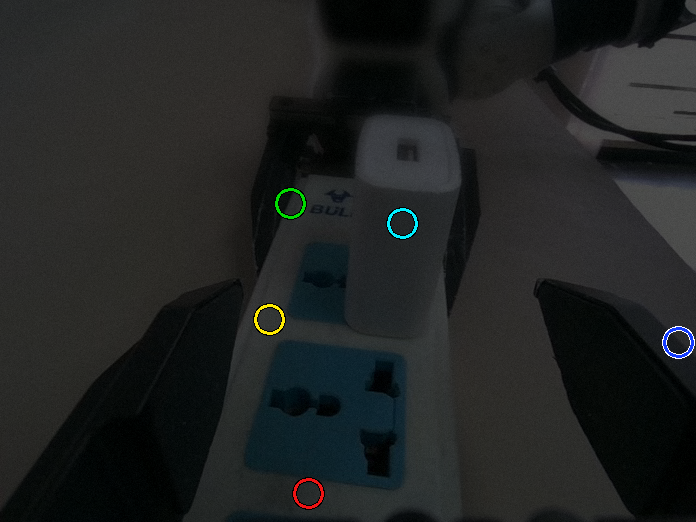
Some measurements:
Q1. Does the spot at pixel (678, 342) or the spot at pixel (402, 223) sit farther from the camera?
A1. the spot at pixel (402, 223)

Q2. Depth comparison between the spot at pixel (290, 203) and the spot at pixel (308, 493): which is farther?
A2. the spot at pixel (290, 203)

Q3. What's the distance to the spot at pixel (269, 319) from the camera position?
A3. 5.1 in

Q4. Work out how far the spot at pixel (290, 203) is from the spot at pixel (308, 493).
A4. 4.3 in

